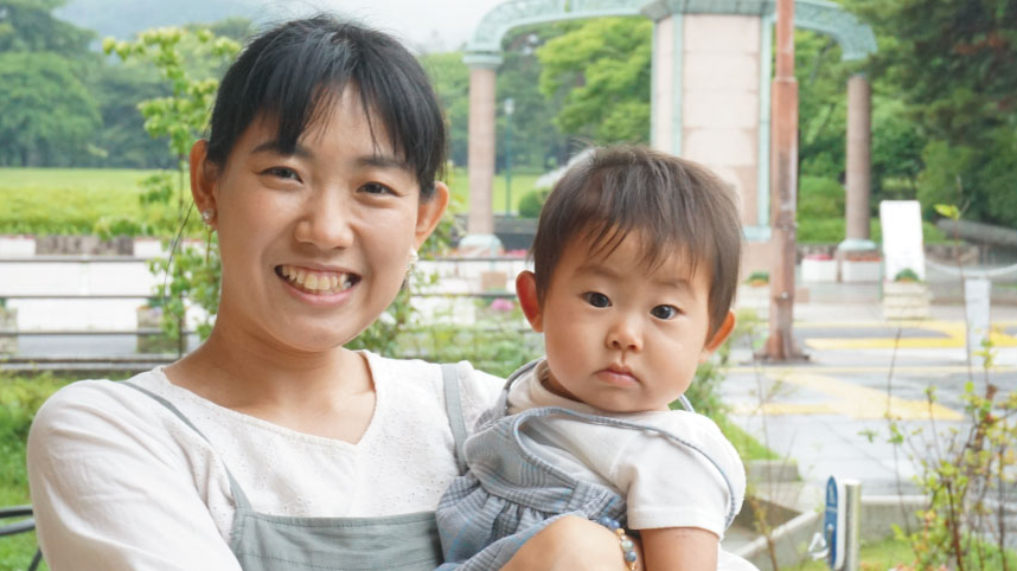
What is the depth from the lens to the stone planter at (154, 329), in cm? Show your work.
Edges: (157, 306), (157, 353)
Physical span parallel to the image plane: about 32.9 cm
Span in pixels = 353 - 306 = 47 px
Focal length: about 1350 px
Depth = focal length * physical span / span in pixels = 1350 * 32.9 / 47 = 945.0 cm
